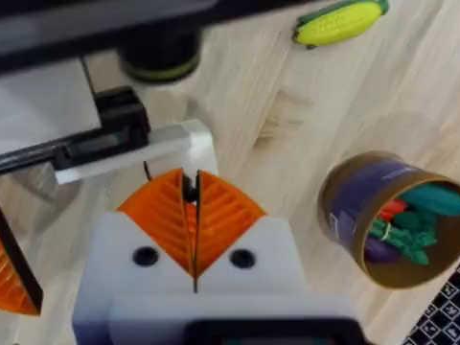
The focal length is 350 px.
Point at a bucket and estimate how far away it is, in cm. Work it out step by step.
Pixel: (374, 176)
Opposite edges: (353, 257), (435, 174)
Apparent span = sqrt((435 - 353)^2 + (257 - 174)^2) = 117 px
Real span ≈ 11.7 cm
Distance from the camera = focal length * real span / apparent span = 350 * 11.7 / 117 = 35.0 cm
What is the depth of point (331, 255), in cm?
49.3
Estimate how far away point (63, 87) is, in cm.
11.9
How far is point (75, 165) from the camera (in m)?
0.17
